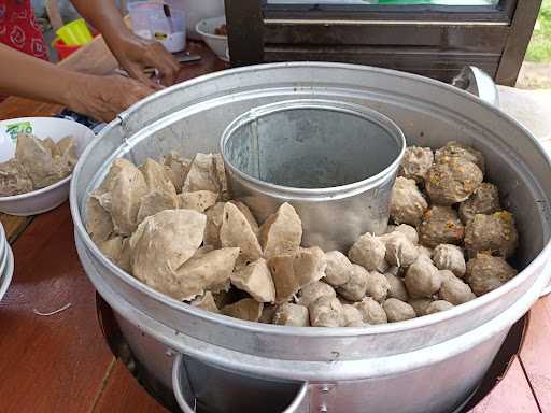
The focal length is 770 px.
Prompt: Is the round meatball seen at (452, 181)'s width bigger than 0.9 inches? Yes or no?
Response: Yes.

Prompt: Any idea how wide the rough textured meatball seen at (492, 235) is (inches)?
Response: 1.9

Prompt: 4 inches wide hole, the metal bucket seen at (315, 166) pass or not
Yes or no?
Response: No.

